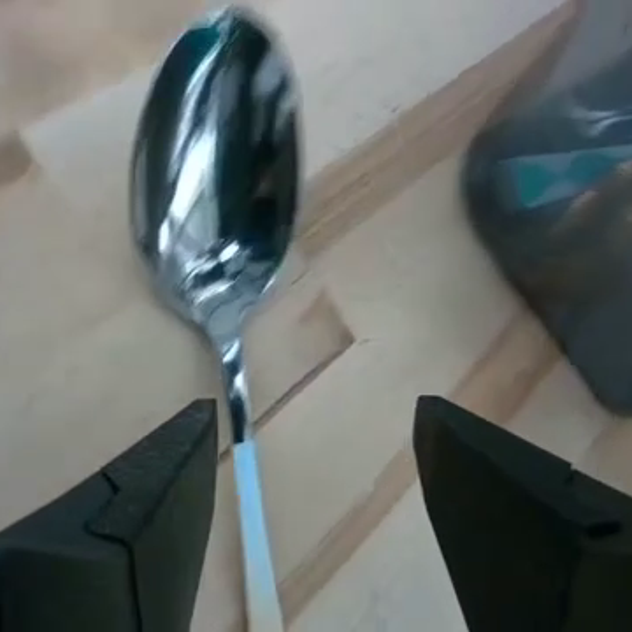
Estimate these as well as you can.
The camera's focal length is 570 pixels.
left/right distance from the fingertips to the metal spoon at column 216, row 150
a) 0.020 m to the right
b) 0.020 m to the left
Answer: b
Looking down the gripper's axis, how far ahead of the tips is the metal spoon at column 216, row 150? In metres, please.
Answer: 0.025 m.
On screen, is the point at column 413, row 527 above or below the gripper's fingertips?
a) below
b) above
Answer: a
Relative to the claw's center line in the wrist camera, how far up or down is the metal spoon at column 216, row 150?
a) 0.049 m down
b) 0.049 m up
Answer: b
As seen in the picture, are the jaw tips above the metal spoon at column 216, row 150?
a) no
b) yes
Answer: a
